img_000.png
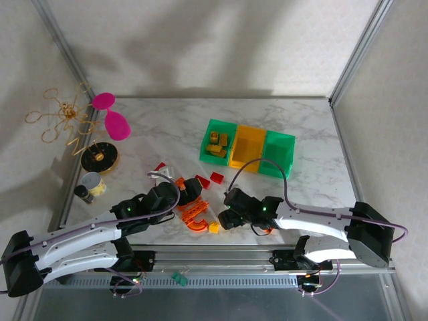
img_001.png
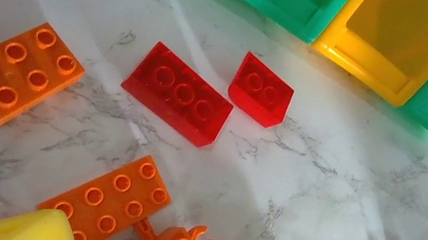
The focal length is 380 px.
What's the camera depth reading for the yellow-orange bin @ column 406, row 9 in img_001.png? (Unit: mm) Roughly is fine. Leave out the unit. 407
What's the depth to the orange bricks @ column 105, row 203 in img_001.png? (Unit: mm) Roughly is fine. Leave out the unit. 200
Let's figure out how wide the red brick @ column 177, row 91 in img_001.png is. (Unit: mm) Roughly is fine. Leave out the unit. 36
